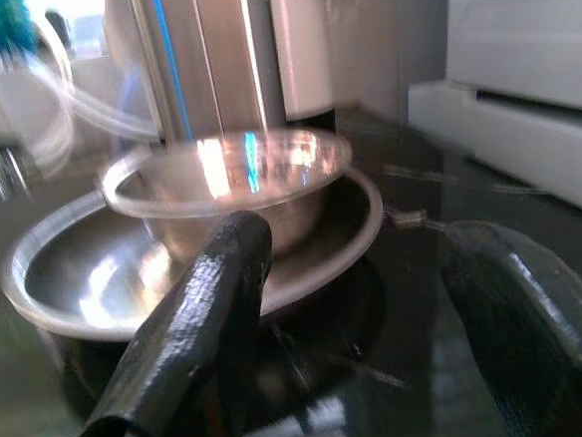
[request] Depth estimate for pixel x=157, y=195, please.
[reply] Around 23.7cm
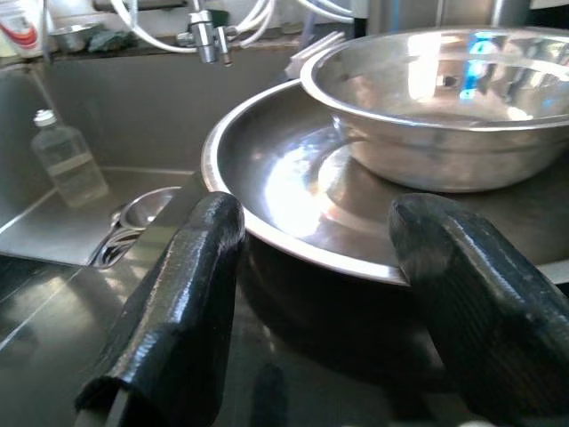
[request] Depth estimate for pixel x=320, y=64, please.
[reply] Around 18.3cm
